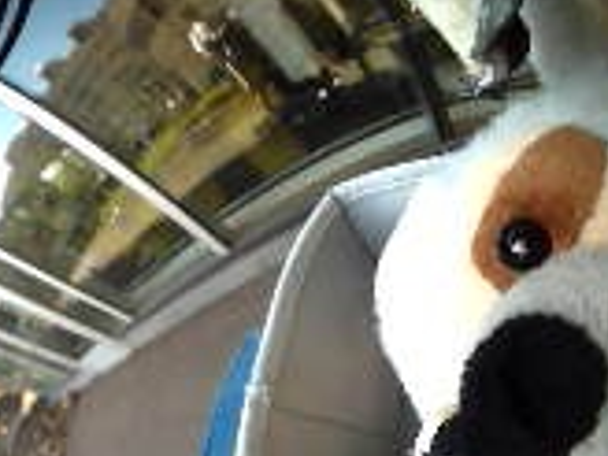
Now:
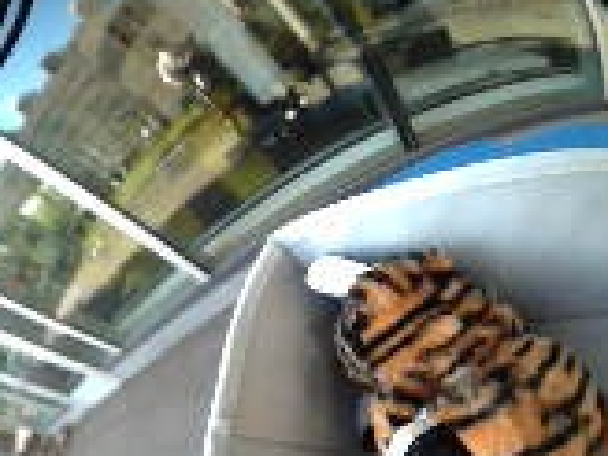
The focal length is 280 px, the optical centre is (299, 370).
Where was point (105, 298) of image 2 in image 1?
[121, 266]
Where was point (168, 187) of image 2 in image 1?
[193, 158]
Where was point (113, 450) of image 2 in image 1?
[119, 418]
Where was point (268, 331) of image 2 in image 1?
[315, 293]
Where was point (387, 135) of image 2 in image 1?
[420, 122]
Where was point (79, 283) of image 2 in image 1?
[95, 250]
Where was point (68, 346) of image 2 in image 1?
[81, 312]
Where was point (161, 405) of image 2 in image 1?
[170, 377]
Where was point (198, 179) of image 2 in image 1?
[224, 153]
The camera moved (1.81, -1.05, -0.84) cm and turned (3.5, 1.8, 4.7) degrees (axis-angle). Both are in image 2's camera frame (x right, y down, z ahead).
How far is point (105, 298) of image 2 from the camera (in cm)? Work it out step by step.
Same point in image 1: (121, 266)
Lens distortion: too large to triangulate
Estimated depth ≈ 163.0 cm
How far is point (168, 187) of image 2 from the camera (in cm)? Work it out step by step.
Same point in image 1: (193, 158)
Lens distortion: too large to triangulate
Estimated depth ≈ 112.6 cm
